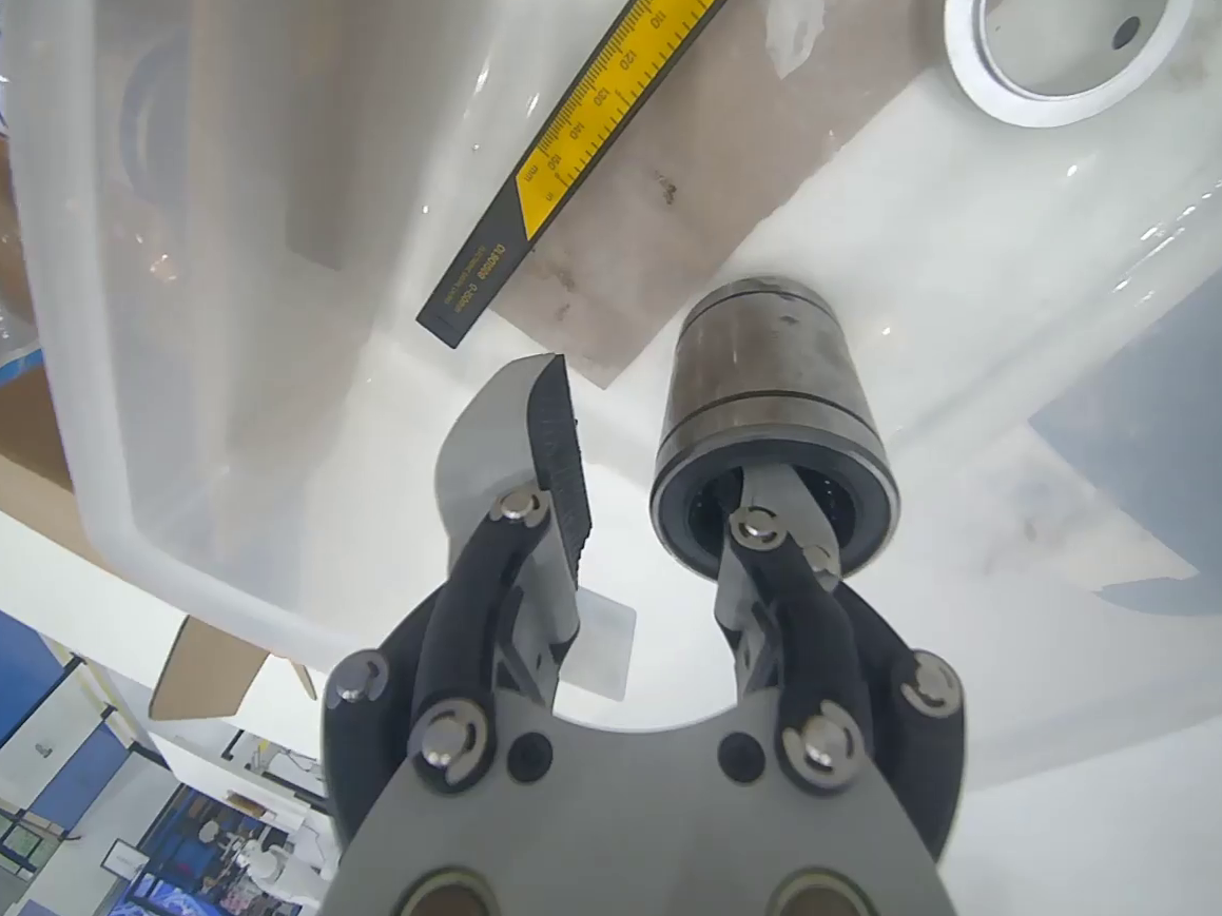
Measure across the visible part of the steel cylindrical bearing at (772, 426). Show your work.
Real span ≈ 4.6 cm
Endpoints: (663, 429), (873, 424)
Span in pixels = √((873 − 663)² + (429 − 424)²) = 210 px
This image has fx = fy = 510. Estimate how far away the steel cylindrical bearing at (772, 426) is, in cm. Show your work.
Depth = focal length × real span / span in pixels = 510 × 4.6 / 210 = 11.2 cm
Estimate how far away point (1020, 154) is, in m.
0.117
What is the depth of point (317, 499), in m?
0.247
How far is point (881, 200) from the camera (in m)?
0.128
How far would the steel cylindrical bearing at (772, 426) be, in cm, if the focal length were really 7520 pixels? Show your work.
Depth = focal length × real span / span in pixels = 7520 × 4.6 / 210 = 164.7 cm
